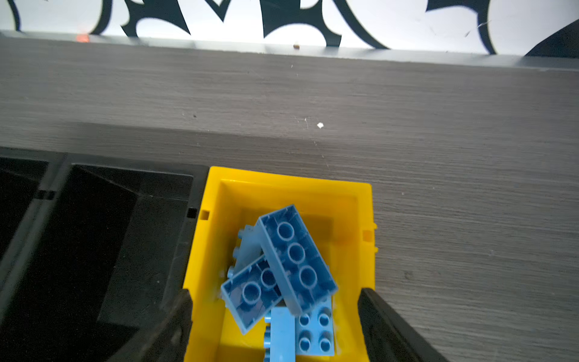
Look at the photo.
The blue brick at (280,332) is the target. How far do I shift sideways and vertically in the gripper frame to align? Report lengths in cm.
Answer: right: 0.4 cm / down: 7.8 cm
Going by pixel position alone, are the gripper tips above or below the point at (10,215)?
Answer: below
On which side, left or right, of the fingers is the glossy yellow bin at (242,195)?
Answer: left
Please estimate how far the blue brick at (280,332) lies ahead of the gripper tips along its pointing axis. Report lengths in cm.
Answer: approximately 2.8 cm
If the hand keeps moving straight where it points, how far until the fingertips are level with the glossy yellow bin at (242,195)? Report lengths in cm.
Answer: approximately 8.6 cm
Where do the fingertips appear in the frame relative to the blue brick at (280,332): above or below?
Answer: above
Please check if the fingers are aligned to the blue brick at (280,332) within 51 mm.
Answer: no
